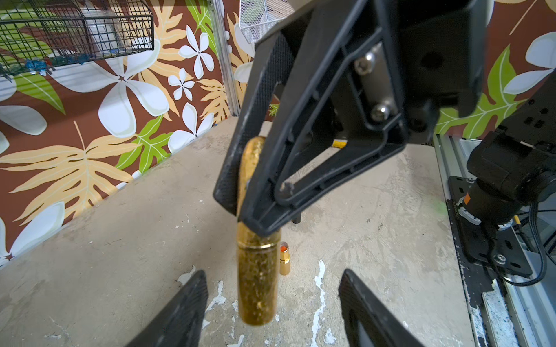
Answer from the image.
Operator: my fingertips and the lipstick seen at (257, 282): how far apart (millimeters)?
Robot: About 21 millimeters
